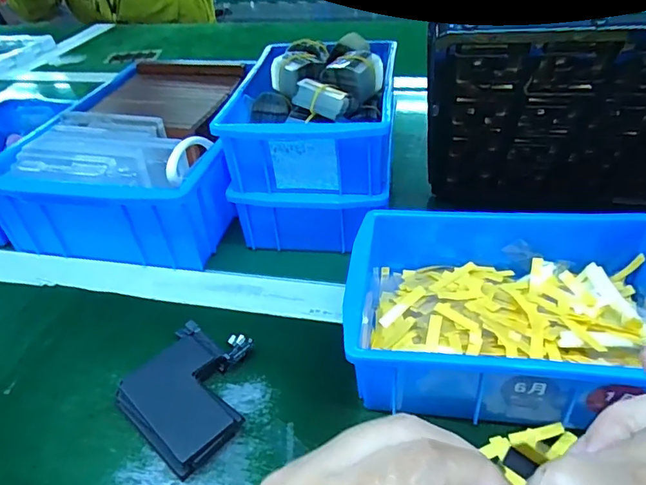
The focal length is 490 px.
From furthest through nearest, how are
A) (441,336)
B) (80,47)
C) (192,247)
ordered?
(80,47), (192,247), (441,336)

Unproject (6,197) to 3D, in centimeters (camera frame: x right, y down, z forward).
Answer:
(-26.7, -3.8, 41.8)

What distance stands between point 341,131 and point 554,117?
0.148 m

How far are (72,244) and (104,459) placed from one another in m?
0.216

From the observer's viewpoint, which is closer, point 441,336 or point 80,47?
point 441,336

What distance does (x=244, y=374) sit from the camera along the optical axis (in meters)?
0.336

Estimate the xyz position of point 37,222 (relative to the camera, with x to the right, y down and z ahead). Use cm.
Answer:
(-24.8, -1.8, 43.0)

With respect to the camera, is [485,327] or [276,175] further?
[276,175]

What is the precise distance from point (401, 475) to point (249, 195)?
29.9cm

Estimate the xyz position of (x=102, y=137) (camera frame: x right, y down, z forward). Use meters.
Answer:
(-0.208, -0.099, 0.466)

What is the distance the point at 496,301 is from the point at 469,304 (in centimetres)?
1.8

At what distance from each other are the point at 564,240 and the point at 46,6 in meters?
1.340

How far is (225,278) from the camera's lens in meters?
0.414

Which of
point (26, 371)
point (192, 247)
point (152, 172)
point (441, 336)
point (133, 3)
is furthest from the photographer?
point (133, 3)

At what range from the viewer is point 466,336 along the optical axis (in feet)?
1.014

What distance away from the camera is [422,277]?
14.37 inches

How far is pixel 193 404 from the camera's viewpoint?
296mm

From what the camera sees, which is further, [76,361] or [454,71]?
[76,361]

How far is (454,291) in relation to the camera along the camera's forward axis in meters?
0.338

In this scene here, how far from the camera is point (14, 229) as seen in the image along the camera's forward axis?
44.3cm

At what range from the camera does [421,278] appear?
1.197 ft

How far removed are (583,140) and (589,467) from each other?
0.302 metres

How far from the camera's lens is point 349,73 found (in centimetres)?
40.2
